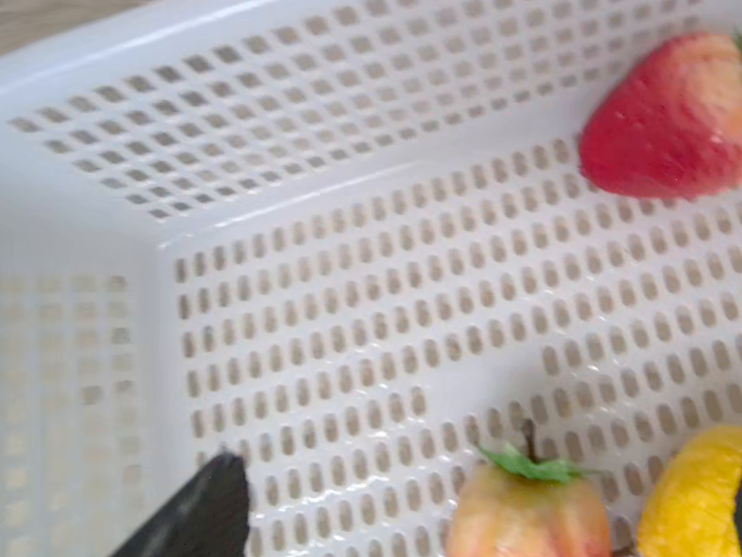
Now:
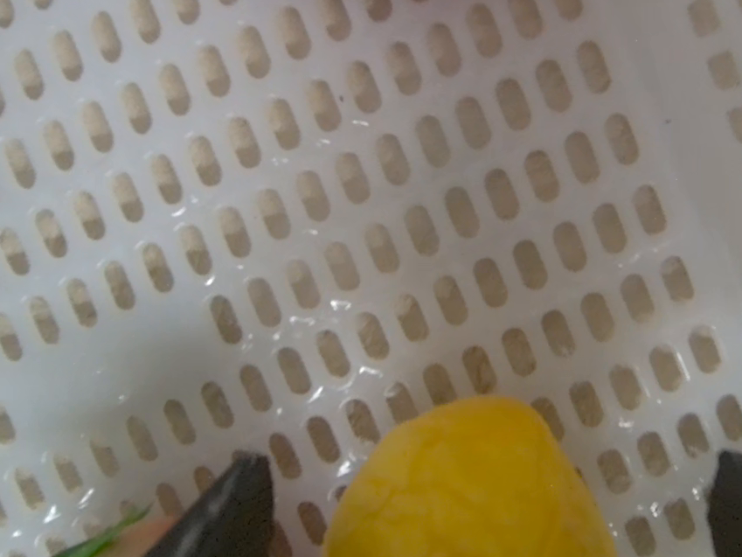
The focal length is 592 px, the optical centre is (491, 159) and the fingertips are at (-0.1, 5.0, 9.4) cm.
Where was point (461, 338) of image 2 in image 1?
[679, 392]
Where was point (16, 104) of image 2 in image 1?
[438, 239]
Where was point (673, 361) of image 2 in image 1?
out of view
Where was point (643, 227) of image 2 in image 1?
out of view
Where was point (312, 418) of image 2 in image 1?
[591, 425]
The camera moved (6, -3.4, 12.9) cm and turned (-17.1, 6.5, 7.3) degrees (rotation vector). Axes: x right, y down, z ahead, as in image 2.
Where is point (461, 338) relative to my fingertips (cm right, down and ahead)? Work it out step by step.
Match in image 1: (679, 392)
Lens distortion: small, but non-square pixels can throw off triangulation
Depth ≈ 13.3 cm
Right of the camera ≈ -0.7 cm
Down from the camera ≈ 3.8 cm
From the fingertips = (right, down, depth) - fingertips = (-0.7, 3.8, 13.3) - (-0.1, 5.0, 9.4) = (-0.6, -1.2, 3.9) cm
Between the fingers? no
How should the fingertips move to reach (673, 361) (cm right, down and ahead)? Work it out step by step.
Match in image 1: out of view, so can't triangulate
Depth ≈ 13.4 cm
Right of the camera ≈ 4.1 cm
Down from the camera ≈ 4.3 cm
From the fingertips = (right, down, depth) - fingertips = (4.1, 4.3, 13.4) - (-0.1, 5.0, 9.4) = (4.2, -0.7, 4.0) cm
Between the fingers? no
